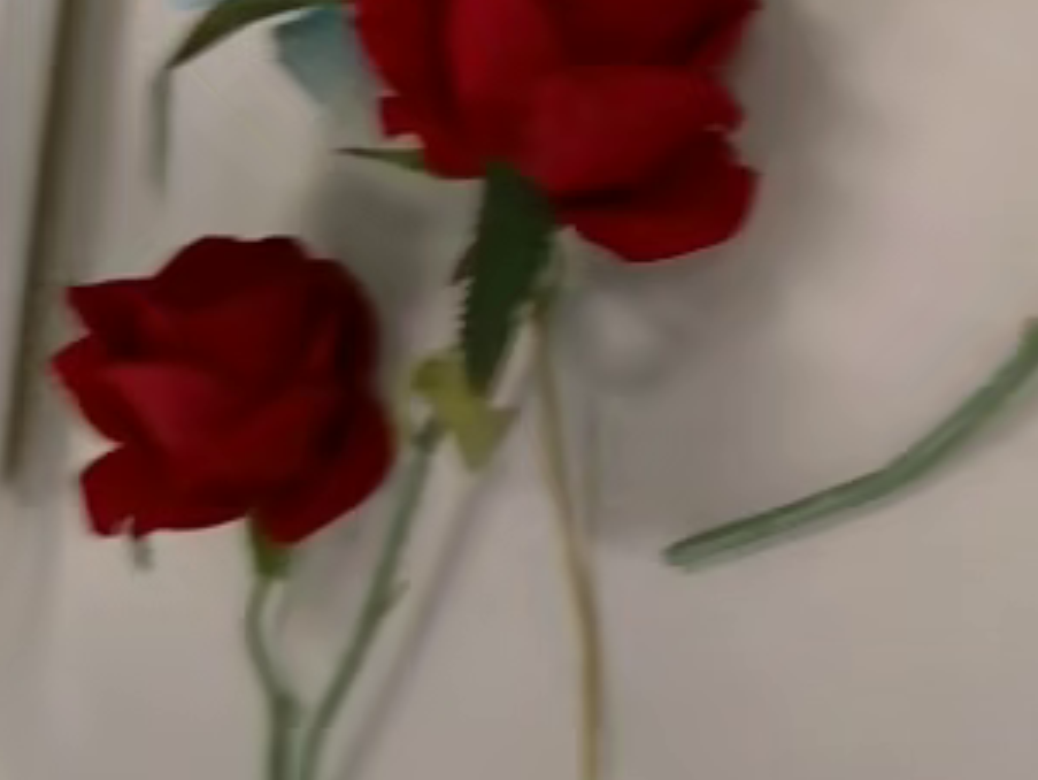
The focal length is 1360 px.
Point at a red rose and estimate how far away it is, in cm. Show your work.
Position in the image: (598, 53)
Opposite edges: (374, 62), (725, 62)
Size in the image = 725 − 374 = 351 px
Actual size ≈ 7.1 cm
Depth = focal length × actual size / size in the image = 1360 × 7.1 / 351 = 27.5 cm
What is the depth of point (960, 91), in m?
0.270
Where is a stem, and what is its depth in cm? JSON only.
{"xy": [953, 429], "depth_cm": 26.6}
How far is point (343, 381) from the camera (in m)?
0.374
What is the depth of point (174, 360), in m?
0.355
